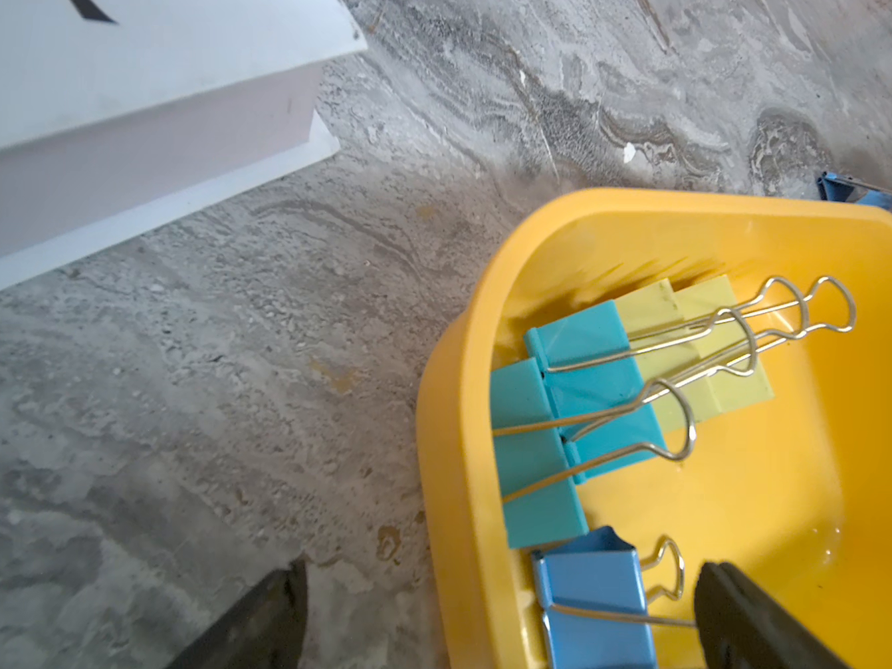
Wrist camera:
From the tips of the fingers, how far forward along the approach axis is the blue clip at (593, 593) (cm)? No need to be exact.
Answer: 2 centimeters
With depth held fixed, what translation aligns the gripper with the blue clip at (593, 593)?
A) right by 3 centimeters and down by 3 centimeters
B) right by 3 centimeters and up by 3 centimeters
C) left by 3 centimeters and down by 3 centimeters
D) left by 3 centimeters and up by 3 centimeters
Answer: A)
